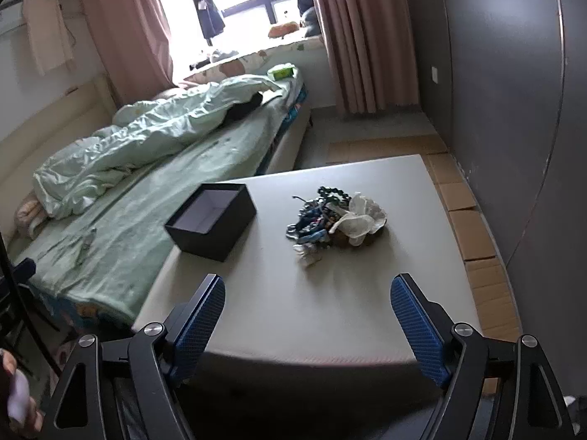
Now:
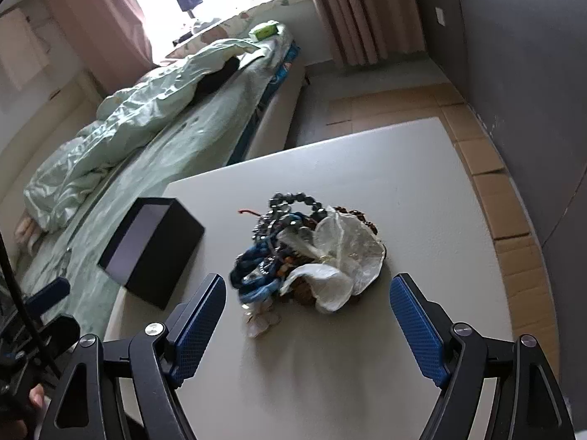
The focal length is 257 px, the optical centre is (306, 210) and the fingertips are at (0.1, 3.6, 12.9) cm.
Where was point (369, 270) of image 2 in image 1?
[378, 224]
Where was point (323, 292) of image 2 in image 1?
[353, 232]
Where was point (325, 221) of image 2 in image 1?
[356, 196]
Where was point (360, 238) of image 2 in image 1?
[373, 208]
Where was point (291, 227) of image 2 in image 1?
[334, 201]
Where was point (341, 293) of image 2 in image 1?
[364, 231]
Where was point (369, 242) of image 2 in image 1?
[378, 211]
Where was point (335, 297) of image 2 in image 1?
[361, 233]
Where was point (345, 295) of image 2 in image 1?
[366, 231]
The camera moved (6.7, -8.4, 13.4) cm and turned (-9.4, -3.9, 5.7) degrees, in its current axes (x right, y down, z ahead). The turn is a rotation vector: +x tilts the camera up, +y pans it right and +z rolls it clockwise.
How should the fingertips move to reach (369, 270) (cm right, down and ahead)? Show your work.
Match in image 1: (378, 224)
Lens distortion: small
Corrected for the turn = (378, 224) rotated by (9.4, 3.9, -5.7) degrees = (397, 173)
Shift in y = 173 − 270 = -97 px
Pixels from centre = 173 − 210 = -37 px
Depth = (focal length × move down − pixels from centre × move ahead) ÷ shift = (257 × (-8.4) − (-37) × 13.4) ÷ (-97) = (-2158.8 − (-495.8)) ÷ (-97) = -1663 ÷ (-97) = 17.1 cm
Right of the camera ≈ 4.4 cm
Down from the camera ≈ 4.2 cm
From the fingertips = (right, down, depth) − fingertips = (4.4, 4.2, 17.1) − (0.1, 3.6, 12.9) = (4.3, 0.6, 4.2) cm
Between the fingers? no
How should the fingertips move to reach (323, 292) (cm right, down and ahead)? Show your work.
Match in image 1: (353, 232)
Lens distortion: small
Corrected for the turn = (353, 232) rotated by (9.4, 3.9, -5.7) degrees = (371, 184)
Shift in y = 184 − 292 = -108 px
Pixels from centre = 184 − 210 = -26 px
Depth = (focal length × move down − pixels from centre × move ahead) ÷ shift = (257 × (-8.4) − (-26) × 13.4) ÷ (-108) = (-2158.8 − (-348.4)) ÷ (-108) = -1810.4 ÷ (-108) = 16.8 cm
Right of the camera ≈ 1.2 cm
Down from the camera ≈ 5.6 cm
From the fingertips = (right, down, depth) − fingertips = (1.2, 5.6, 16.8) − (0.1, 3.6, 12.9) = (1.1, 2.0, 3.9) cm
Between the fingers? no
